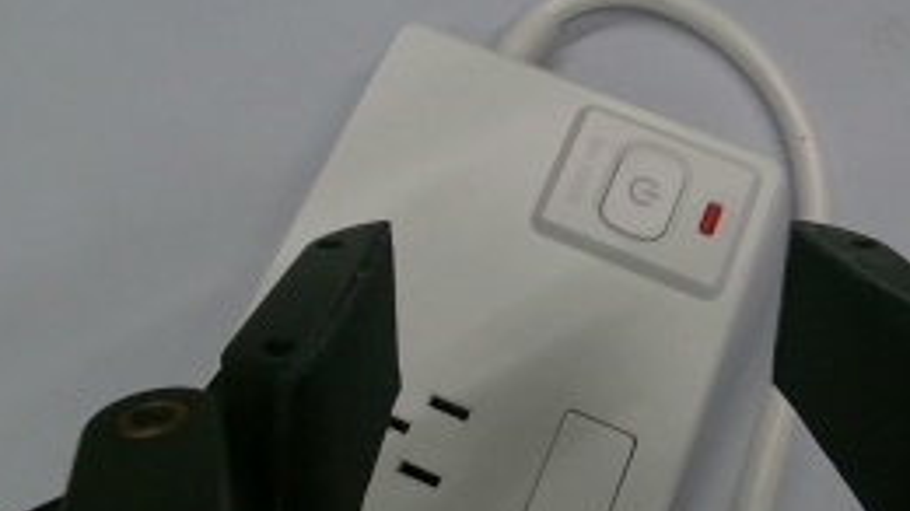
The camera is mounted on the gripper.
**Please estimate the real-world length of the power button at pixel <649, 176>, taking its longest visible dimension. Tell me briefly.**
The longest side of the power button at pixel <649, 176> is approximately 0.018 m.

**open gripper how much for the power button at pixel <649, 176>? Tell me briefly.**
In reality, the power button at pixel <649, 176> is 0.012 m wide.

